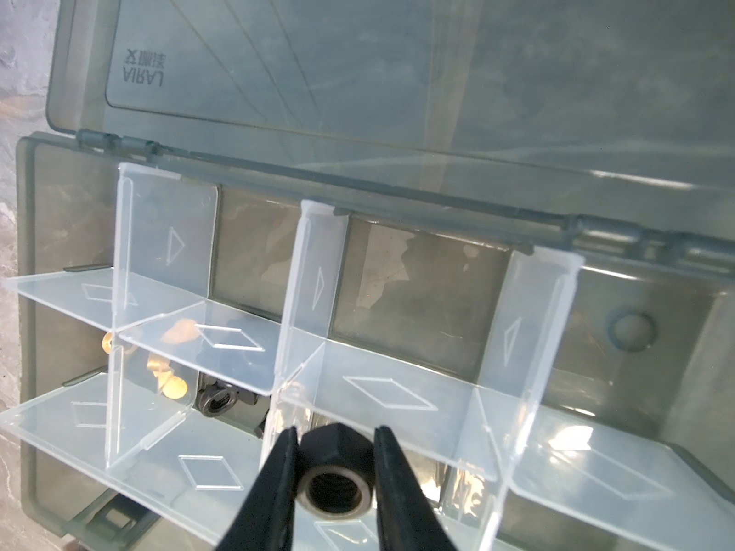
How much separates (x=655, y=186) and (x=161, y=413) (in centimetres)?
24.2

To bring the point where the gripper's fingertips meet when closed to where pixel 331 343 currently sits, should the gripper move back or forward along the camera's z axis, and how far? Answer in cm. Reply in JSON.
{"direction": "forward", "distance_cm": 5.8}

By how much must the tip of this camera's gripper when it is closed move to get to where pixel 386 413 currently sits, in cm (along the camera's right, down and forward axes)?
(1.7, -0.3, 1.5)

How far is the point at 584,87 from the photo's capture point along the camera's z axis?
0.124 m

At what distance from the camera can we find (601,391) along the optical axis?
13.7 cm

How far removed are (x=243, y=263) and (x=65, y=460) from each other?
0.371ft

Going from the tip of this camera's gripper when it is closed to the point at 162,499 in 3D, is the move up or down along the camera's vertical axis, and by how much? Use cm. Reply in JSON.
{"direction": "down", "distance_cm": 4.0}

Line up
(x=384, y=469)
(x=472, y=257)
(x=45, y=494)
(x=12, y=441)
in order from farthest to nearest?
(x=12, y=441) > (x=45, y=494) > (x=472, y=257) > (x=384, y=469)

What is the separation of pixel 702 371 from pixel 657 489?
0.162 ft

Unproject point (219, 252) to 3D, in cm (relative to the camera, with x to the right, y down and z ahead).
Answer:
(-8.2, -1.2, 16.3)

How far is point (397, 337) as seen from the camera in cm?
15.0

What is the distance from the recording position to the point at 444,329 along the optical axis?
0.477 feet

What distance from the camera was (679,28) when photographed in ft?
0.382

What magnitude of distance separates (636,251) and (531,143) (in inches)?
2.32

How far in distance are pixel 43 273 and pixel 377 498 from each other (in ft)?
0.612

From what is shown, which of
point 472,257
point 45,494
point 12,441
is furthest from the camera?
point 12,441

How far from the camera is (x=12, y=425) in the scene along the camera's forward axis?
134 millimetres

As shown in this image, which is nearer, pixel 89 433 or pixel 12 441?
pixel 89 433

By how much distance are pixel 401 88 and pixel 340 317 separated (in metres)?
0.102

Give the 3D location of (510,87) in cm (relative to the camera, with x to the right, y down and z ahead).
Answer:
(5.6, -7.0, 12.8)

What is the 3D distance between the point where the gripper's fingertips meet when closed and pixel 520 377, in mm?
59

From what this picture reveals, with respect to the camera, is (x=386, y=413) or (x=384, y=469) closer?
(x=384, y=469)

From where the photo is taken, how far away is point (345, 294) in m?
0.152

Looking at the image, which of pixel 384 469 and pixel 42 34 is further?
pixel 42 34

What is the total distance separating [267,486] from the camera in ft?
0.226

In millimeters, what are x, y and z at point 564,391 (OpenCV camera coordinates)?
(81, 45, 139)

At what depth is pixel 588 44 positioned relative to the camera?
12.2 centimetres
